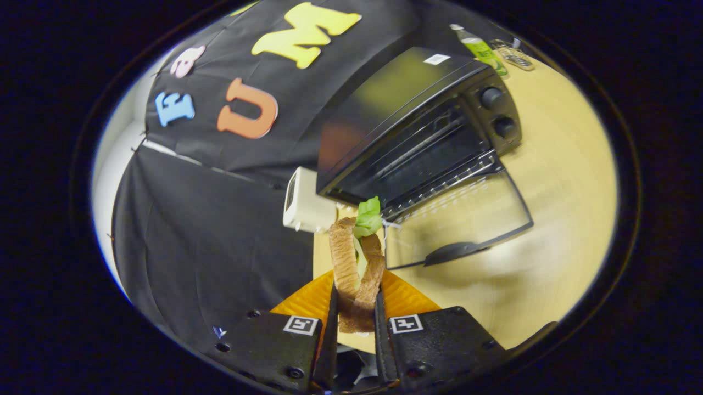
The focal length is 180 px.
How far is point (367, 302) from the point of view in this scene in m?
0.094

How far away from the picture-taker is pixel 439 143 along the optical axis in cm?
33.2

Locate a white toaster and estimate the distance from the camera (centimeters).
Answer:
(305, 206), 52.9 centimeters

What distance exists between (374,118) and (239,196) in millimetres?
931

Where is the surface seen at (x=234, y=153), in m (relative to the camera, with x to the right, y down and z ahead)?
(-0.642, -0.284, 0.737)

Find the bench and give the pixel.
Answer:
[561,181]

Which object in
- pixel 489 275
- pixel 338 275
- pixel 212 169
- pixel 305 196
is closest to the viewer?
pixel 338 275

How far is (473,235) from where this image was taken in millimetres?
249

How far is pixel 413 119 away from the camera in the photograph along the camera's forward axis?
17.8 cm

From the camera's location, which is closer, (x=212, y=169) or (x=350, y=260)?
(x=350, y=260)

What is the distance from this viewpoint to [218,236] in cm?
70.3

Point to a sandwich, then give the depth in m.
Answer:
[356, 269], 0.111 m

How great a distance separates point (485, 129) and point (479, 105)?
4.8 centimetres

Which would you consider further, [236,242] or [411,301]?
[236,242]

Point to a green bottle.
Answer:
(483, 50)

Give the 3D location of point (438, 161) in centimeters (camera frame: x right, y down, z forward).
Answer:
(16.7, -9.1, 32.8)

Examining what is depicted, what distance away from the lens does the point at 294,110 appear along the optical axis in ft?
1.990

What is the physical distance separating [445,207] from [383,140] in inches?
7.97

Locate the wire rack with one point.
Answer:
(440, 184)

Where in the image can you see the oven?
(417, 131)

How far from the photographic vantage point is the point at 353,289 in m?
0.102

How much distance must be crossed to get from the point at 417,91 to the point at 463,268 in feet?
1.041

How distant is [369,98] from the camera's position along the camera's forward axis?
0.262m
